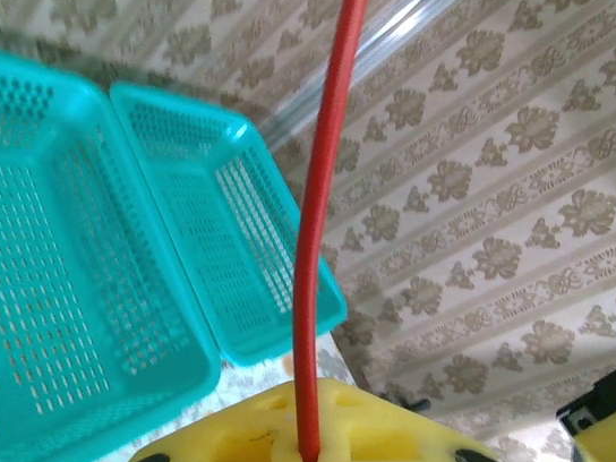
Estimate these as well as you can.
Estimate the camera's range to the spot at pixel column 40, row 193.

469 mm

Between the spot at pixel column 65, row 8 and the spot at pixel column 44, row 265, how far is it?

255 mm

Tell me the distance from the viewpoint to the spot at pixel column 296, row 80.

756 mm

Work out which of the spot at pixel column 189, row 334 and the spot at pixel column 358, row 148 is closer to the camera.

the spot at pixel column 189, row 334

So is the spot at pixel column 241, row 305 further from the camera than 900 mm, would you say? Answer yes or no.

no

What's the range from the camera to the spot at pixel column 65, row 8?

433 mm

